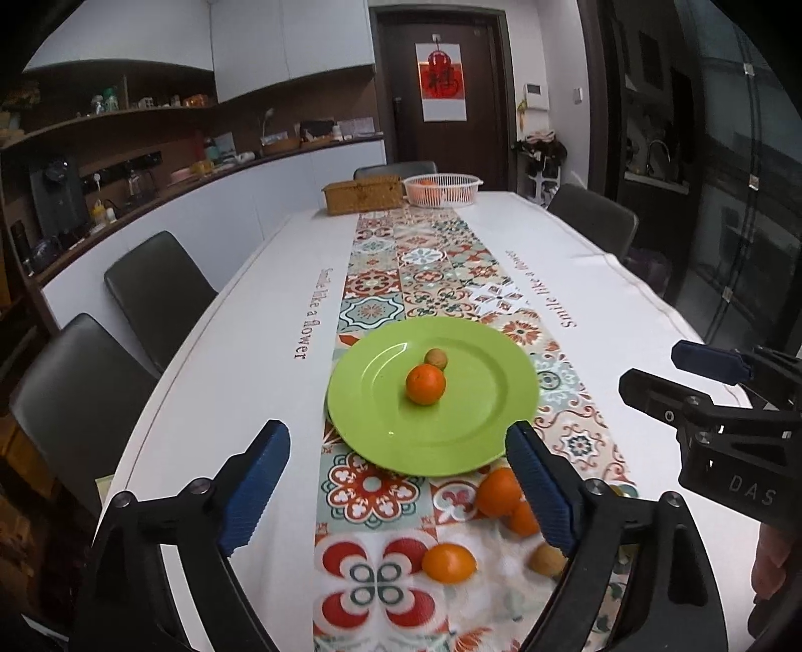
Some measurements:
Tell me the width of the orange at column 424, row 381 in the real world. Answer in cm. Use a full sentence.
The estimated width of the orange at column 424, row 381 is 3.9 cm.
Calculate the distance from the plastic basket at column 427, row 191 to the brown box at column 374, row 193. Answer in cm. Use a full sentence.
From the plastic basket at column 427, row 191 to the brown box at column 374, row 193 it is 16.9 cm.
Of the orange at column 424, row 381 and the plastic basket at column 427, row 191, which is a longer way from the camera? Use a full sentence.
Depth comparison of the orange at column 424, row 381 and the plastic basket at column 427, row 191: the farther is the plastic basket.
Tell me the distance between the patterned runner at column 416, row 261 and the orange at column 424, row 381. Answer in cm. Use a full sentence.
Going straight from the patterned runner at column 416, row 261 to the orange at column 424, row 381 covers 35.1 cm.
